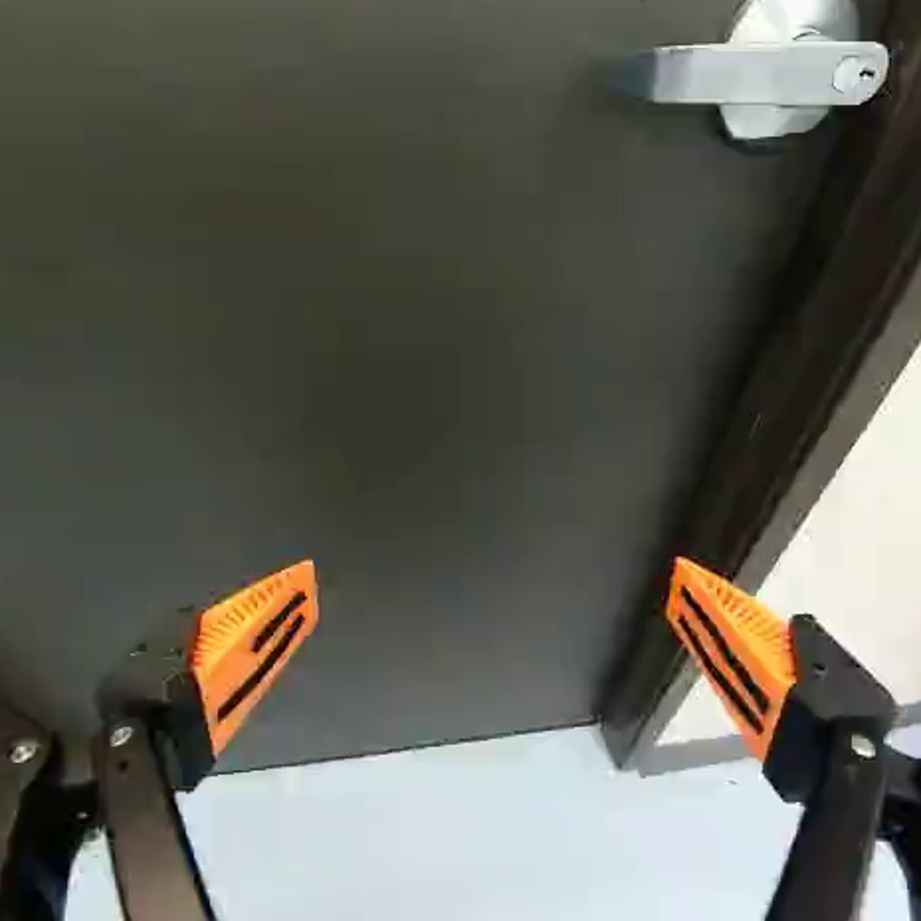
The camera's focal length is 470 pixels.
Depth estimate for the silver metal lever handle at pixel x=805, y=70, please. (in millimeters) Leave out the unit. 228
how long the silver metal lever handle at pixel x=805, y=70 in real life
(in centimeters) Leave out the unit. 12.7
